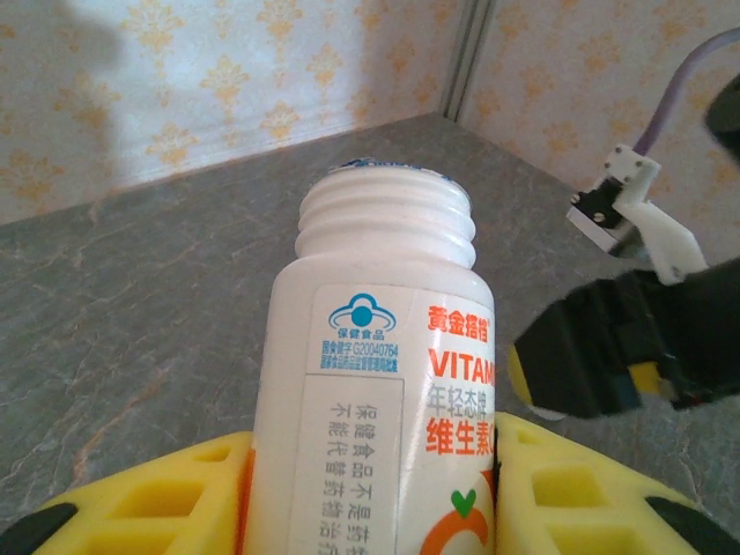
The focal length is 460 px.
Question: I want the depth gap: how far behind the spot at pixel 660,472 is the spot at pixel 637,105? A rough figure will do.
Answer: Approximately 27 cm.

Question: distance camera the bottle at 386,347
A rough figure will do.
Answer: Approximately 7 cm.

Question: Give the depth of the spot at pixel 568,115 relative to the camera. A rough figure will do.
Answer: Approximately 67 cm.

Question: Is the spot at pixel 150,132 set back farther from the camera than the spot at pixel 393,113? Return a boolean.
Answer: False

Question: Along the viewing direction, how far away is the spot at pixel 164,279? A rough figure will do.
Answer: Approximately 41 cm.

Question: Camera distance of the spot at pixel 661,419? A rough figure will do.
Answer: Approximately 37 cm.

